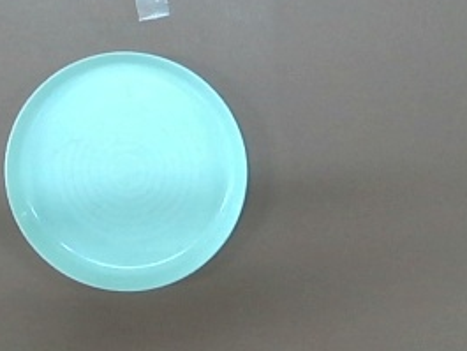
The green plate @ (127, 154) has a depth from the camera of twenty-one inches.
